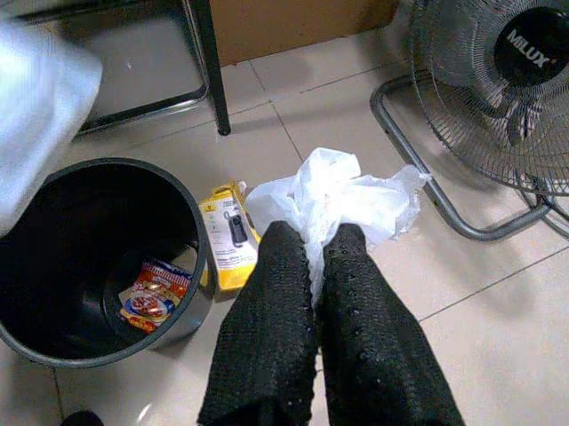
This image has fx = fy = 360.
does the flat yellow blister package at <228, 235> sit further than 10 inches away from the lens
Write 1 for yes and 0 for no.
Answer:
1
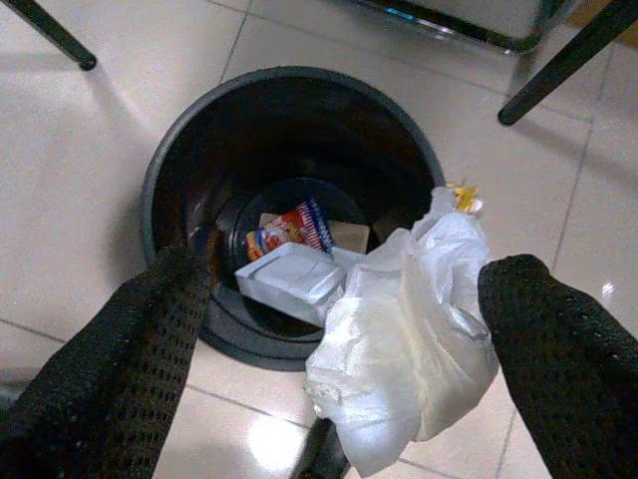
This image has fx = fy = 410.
does the point at <619, 51> sit further than 50 inches away from the lens
Write 1 for yes and 0 for no.
Answer:
0
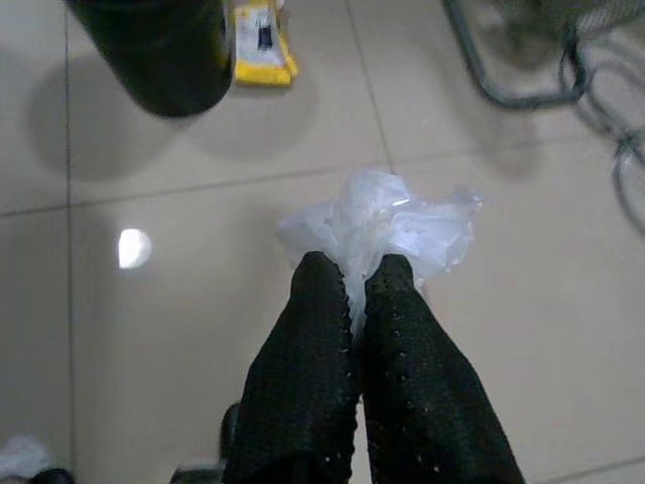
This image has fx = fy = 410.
does the point at <275, 159> sit further than 10 inches away from the lens
Write 1 for yes and 0 for no.
Answer:
1
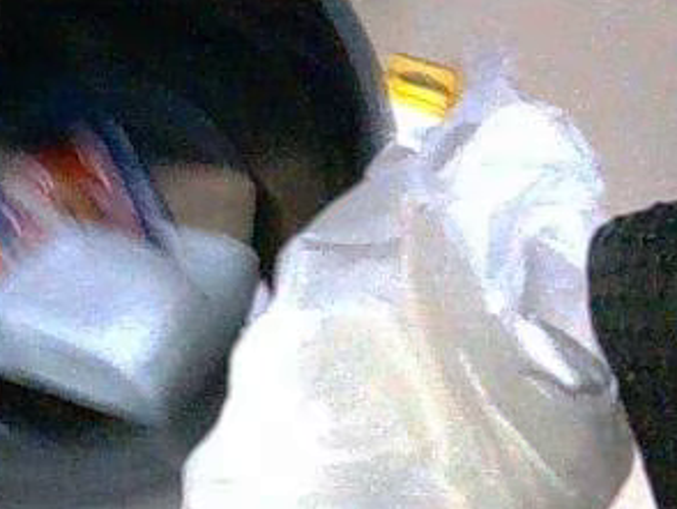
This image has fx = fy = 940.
does the crumpled white plastic bag at <422, 371> sit further than 6.6 inches away from the lens
Write 1 for yes and 0 for no.
Answer:
0
